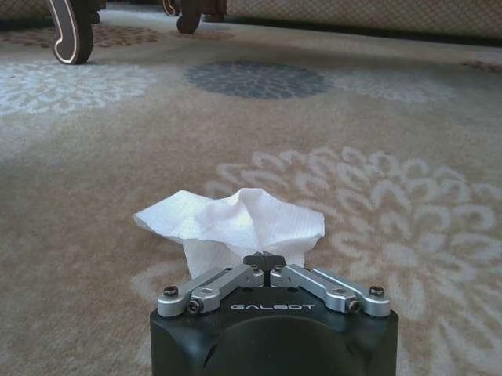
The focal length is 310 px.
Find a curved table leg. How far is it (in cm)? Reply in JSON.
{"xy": [70, 35], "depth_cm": 74.9}
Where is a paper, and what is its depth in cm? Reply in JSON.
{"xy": [231, 223], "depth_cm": 26.5}
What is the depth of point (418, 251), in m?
0.278
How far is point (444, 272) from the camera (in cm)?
25.9
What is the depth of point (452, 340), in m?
0.208
